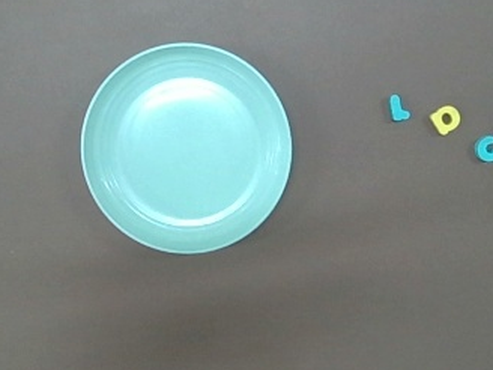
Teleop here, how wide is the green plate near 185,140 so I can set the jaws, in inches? 7.7 in
